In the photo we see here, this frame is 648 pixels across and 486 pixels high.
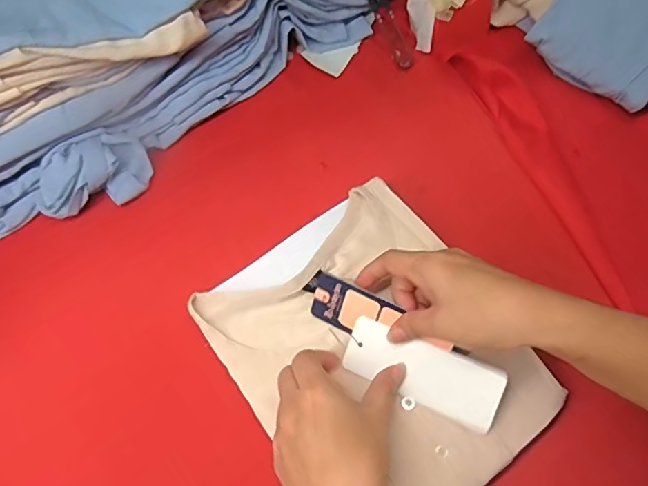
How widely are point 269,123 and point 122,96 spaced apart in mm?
152

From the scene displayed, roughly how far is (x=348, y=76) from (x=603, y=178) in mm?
290

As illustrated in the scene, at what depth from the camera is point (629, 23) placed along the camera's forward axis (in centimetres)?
47.7

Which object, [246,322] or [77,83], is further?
[77,83]

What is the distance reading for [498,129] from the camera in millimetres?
512

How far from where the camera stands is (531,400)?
1.243 feet

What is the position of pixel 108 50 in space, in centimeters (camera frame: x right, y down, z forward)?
(-18.8, -16.9, 44.7)

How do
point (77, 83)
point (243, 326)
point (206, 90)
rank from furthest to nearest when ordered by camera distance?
point (206, 90), point (77, 83), point (243, 326)

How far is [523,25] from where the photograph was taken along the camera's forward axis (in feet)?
1.818

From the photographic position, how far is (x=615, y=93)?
0.490m

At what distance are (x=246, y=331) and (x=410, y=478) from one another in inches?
6.77

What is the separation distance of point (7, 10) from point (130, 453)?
0.404 meters

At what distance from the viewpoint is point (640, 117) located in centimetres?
49.8

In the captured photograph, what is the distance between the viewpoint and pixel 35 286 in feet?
1.595

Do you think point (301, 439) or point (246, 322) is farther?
point (246, 322)

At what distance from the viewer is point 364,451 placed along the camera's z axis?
30.9 centimetres

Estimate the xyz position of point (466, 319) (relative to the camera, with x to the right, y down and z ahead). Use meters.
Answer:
(0.091, 0.048, 0.314)

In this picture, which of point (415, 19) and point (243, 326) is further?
point (415, 19)

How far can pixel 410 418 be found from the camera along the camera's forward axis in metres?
0.377

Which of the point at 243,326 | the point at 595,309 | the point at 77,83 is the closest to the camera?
the point at 595,309

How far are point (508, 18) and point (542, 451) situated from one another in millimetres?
460

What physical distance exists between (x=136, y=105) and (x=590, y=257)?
0.465 metres

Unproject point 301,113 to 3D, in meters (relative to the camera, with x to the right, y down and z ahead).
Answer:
(-0.024, -0.146, 0.562)
